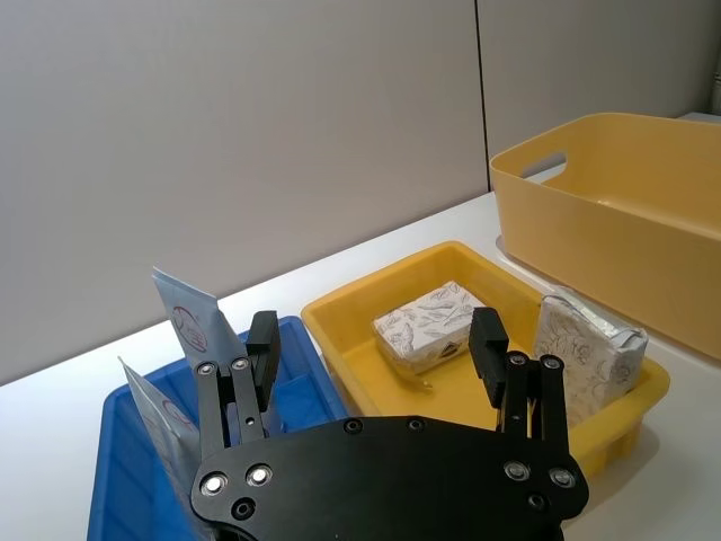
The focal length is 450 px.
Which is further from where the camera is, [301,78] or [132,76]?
[301,78]

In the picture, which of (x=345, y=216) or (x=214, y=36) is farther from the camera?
(x=345, y=216)

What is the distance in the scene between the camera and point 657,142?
0.47m

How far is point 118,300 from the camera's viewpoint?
50.6cm

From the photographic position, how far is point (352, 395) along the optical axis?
305 mm

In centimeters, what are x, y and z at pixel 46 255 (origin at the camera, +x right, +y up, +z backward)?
(-32.1, 1.6, -45.0)

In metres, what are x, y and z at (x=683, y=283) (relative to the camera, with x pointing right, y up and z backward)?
(0.242, -0.009, -0.328)

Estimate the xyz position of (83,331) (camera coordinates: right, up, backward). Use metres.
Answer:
(-0.317, -0.070, -0.506)

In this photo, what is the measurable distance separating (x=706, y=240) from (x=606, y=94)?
46.9 centimetres

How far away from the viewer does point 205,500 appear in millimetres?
107

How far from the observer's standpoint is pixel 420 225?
626 millimetres

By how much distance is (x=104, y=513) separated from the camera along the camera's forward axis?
0.27 metres

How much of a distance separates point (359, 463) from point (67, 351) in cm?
52.1

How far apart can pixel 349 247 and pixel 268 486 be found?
0.51 m

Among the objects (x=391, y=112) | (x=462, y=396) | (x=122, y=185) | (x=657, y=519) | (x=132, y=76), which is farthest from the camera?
(x=391, y=112)

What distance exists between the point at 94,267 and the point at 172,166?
0.14m

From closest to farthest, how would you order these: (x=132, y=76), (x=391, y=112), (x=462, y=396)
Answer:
(x=462, y=396), (x=132, y=76), (x=391, y=112)

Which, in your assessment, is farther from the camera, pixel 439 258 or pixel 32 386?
pixel 32 386

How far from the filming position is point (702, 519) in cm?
26.0

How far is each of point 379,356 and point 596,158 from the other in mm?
363

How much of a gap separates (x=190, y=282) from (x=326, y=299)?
0.22 m

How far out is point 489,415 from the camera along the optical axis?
34.3 cm

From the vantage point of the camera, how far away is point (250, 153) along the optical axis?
19.32 inches
